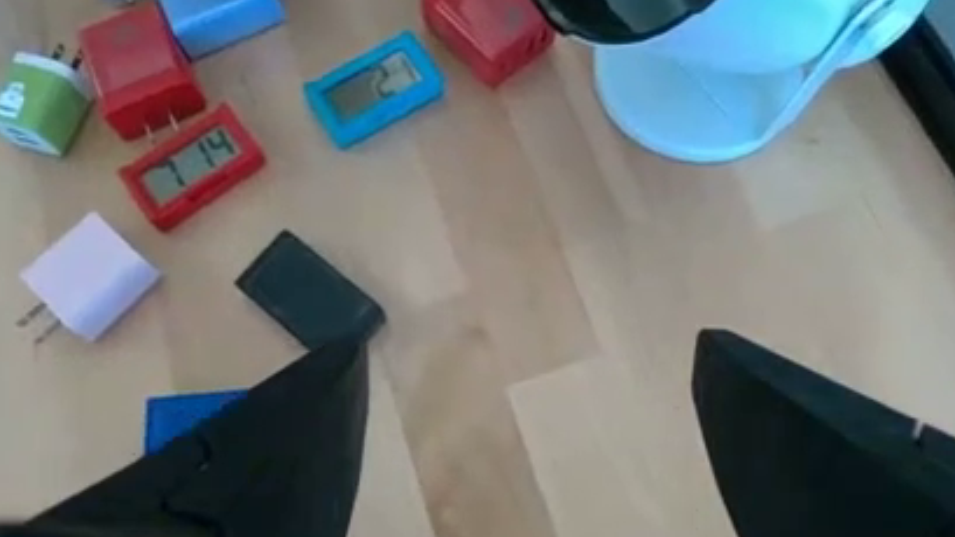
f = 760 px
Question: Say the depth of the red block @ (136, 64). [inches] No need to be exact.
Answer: 15 in

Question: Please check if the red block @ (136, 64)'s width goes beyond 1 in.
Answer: Yes

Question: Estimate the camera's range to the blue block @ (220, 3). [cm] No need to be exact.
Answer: 39 cm

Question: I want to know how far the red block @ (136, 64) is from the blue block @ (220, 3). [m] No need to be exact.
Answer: 0.05 m

